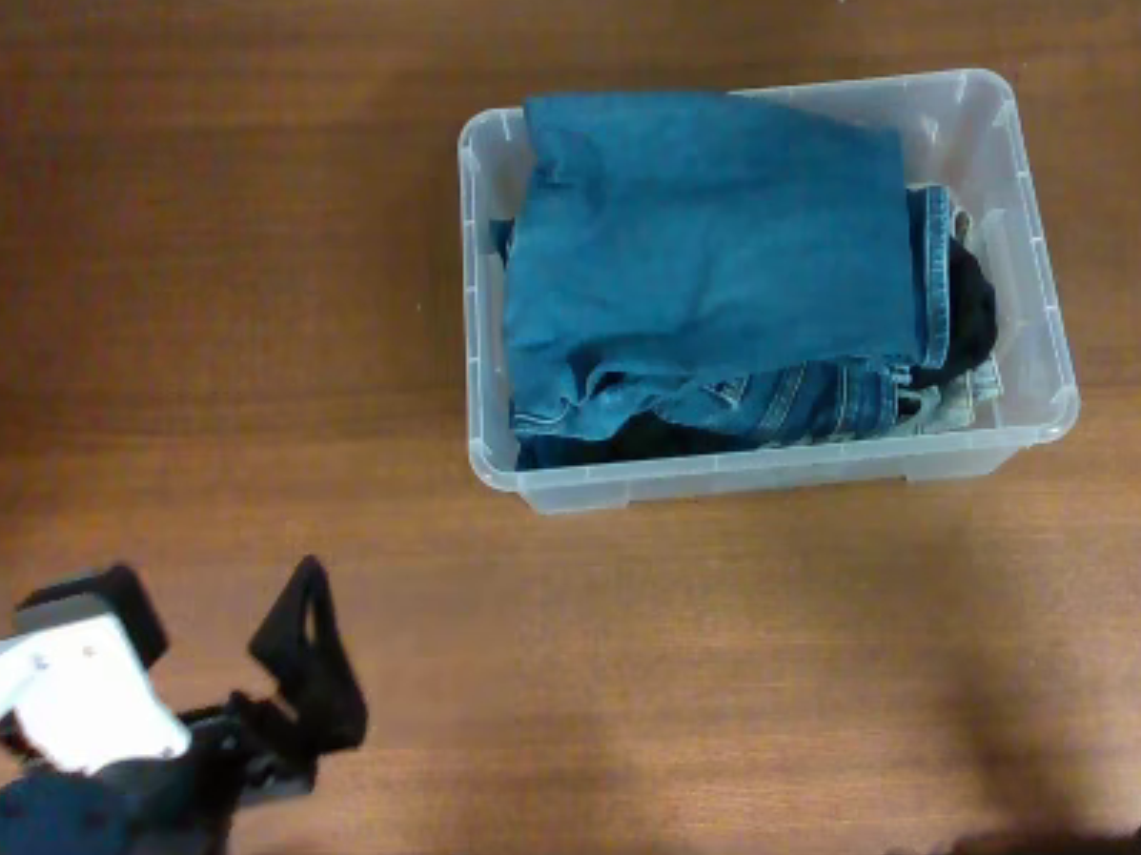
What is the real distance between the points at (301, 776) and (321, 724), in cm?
2.2
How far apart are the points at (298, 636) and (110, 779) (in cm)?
10.9
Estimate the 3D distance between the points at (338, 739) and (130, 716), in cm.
8.4
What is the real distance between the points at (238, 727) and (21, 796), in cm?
10.1
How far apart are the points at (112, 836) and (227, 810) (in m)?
0.112
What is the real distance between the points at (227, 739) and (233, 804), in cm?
3.0
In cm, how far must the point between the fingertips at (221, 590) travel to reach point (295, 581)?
6.2
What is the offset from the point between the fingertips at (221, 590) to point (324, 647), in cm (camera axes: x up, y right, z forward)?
-1.9, 5.7, -3.1
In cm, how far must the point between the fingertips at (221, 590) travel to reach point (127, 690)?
8.3
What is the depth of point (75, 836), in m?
0.412
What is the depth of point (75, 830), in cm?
41.3
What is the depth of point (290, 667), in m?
0.535
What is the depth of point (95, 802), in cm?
42.1
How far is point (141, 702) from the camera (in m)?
0.532
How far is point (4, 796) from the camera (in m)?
0.421
